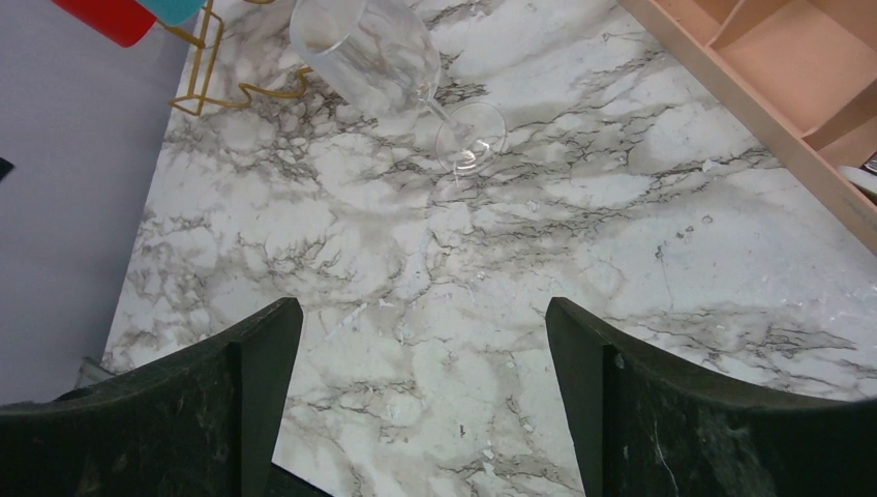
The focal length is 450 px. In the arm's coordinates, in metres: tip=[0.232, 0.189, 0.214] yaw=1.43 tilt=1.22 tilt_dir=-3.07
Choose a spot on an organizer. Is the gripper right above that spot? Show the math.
Organizer: at (781, 54)
Spot straight below the gripper: (579, 347)
Error right in the picture ≈ 0.144 m
Error up in the picture ≈ 0.163 m
Picture right, in the arm's axes = (cos(yaw), sin(yaw)) = (cos(1.43), sin(1.43)) = (0.140, 0.990)
Picture up, in the arm's axes = (-sin(yaw), cos(yaw)) = (-0.990, 0.140)
Move = error right × picture right + error up × picture up = 0.144 × (0.140, 0.990) + 0.163 × (-0.990, 0.140) = (-0.141, 0.165) m
Goal = tip + move = (0.232, 0.189) + (-0.141, 0.165) = (0.091, 0.354) m
Distance to move = √((-0.141)² + 0.165²) = 0.217 m
Lined up (within 0.02 m)? 0.217 ≥ 0.02, so no
